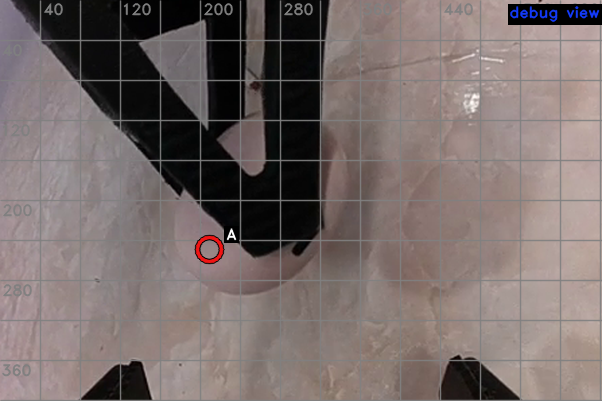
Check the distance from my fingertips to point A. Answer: 4 cm
